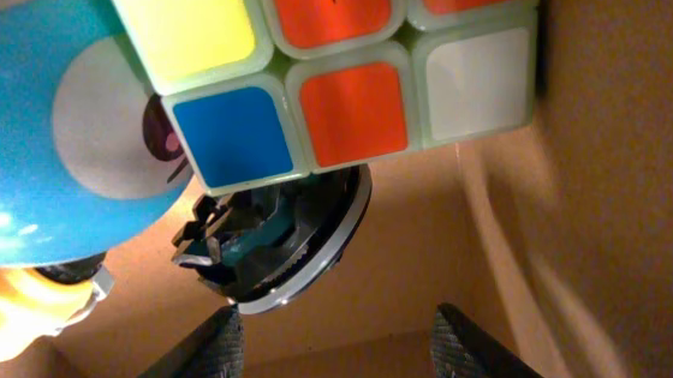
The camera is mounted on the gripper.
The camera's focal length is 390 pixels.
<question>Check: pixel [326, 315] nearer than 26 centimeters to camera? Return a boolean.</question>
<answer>true</answer>
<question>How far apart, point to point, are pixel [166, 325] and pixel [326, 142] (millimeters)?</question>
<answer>145 millimeters</answer>
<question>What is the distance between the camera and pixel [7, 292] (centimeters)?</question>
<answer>9.8 centimeters</answer>
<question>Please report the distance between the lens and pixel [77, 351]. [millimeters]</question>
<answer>174 millimeters</answer>
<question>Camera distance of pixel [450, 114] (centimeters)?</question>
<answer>6.0 centimeters</answer>
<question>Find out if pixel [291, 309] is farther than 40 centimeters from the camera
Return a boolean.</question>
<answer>false</answer>
